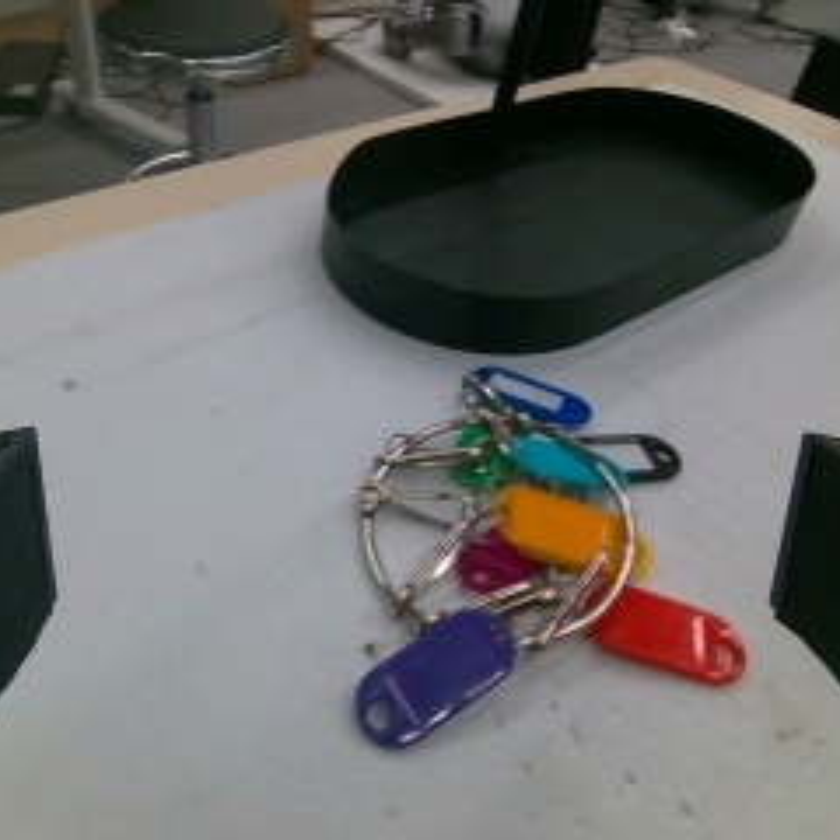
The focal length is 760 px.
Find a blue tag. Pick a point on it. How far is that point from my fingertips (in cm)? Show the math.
Where the fingertips would meet: pixel (401, 470), depth: about 11.4 cm
Blue tag: pixel (456, 659), depth: about 20.6 cm
Forward = object depth - fingertip depth = 20.6 - 11.4 = 9.2 cm
Right of the fingertips: about 2.3 cm
Down from the fingertips: about 5.8 cm
Distance = sqrt(forward^2 + right^2 + down^2) = sqrt(9.2^2 + 2.3^2 + 5.8^2) = 11.1 cm
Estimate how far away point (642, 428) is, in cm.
29.3
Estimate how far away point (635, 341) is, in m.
0.33
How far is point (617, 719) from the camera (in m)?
0.21
